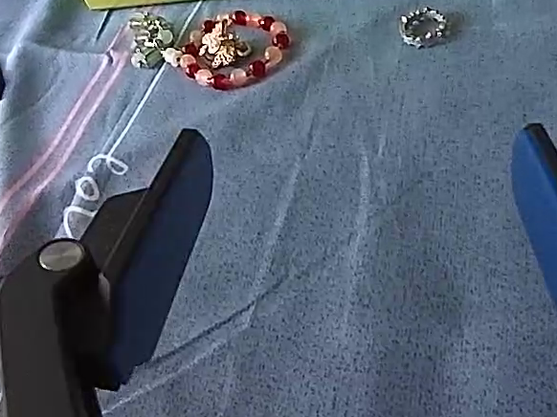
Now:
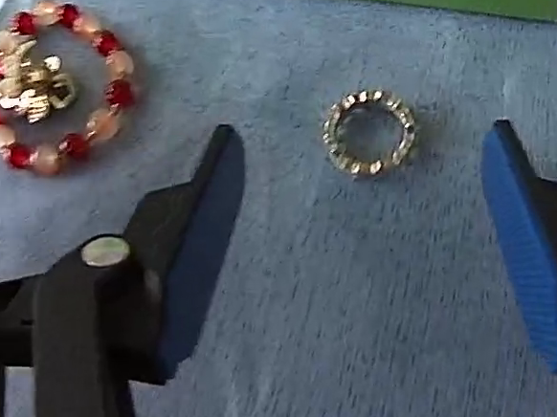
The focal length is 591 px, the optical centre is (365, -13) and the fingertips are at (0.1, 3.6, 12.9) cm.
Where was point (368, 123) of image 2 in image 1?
[422, 22]
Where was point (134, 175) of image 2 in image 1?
[295, 71]
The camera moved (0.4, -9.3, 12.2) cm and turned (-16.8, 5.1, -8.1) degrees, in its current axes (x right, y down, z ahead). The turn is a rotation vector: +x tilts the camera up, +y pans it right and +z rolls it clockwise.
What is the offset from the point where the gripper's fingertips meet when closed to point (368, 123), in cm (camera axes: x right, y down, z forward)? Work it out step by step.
Same point in image 1: (422, 22)
Lens distortion: small
Without the rotation = (422, 22) rotated by (16.8, -5.1, 8.1) degrees = (377, -149)
Disparity in y = -149 - 123 = -272 px
Pixels from centre = -149 - (-13) = -136 px
Depth = (focal length * move down - pixels from centre * move ahead) / disparity = (591 * (-9.3) - (-136) * 12.2) / (-272) = (-5496.3 - (-1659.2)) / (-272) = -3837.1 / (-272) = 14.1 cm
Right of the camera = (x - centre x) * depth / focal length = (368 - 365) * 14.1 / 591 = 0.1 cm
Down from the camera = (y - centre y) * depth / focal length = (123 - (-13)) * 14.1 / 591 = 3.2 cm
From the fingertips = (right, down, depth) - fingertips = (0.1, 3.2, 14.1) - (0.1, 3.6, 12.9) = (0.0, -0.4, 1.2) cm
Between the fingers? maybe
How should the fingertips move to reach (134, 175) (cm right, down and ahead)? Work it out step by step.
Same point in image 1: (295, 71)
Lens distortion: large, but it has little effect on this depth
Without the rotation = (295, 71) rotated by (16.8, -5.1, 8.1) degrees = (241, -118)
Disparity in y = -118 - 175 = -293 px
Pixels from centre = -118 - (-13) = -105 px
Depth = (focal length * move down - pixels from centre * move ahead) / disparity = (591 * (-9.3) - (-105) * 12.2) / (-293) = (-5496.3 - (-1281)) / (-293) = -4215.3 / (-293) = 14.4 cm
Right of the camera: about -6.2 cm
Down from the camera: about 5.0 cm
From the fingertips = (right, down, depth) - fingertips = (-6.2, 5.0, 14.4) - (0.1, 3.6, 12.9) = (-6.3, 1.4, 1.5) cm
Between the fingers? no
